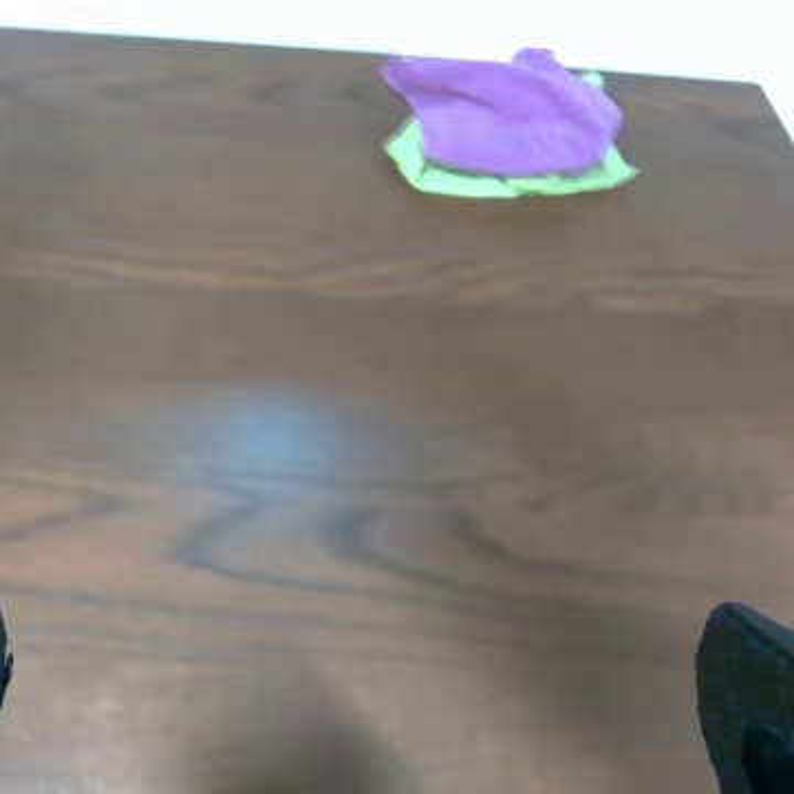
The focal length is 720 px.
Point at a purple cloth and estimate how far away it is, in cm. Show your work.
Location: (517, 120)
Edges: (420, 119), (616, 106)
Size in pixels = √((616 - 420)² + (119 - 106)²) = 196 px
True size ≈ 17.6 cm
Depth = focal length · true size / size in pixels = 720 · 17.6 / 196 = 64.7 cm
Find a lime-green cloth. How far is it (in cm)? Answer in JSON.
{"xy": [433, 177], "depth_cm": 63.6}
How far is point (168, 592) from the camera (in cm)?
42.0
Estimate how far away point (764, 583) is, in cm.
45.5
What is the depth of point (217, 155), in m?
0.640
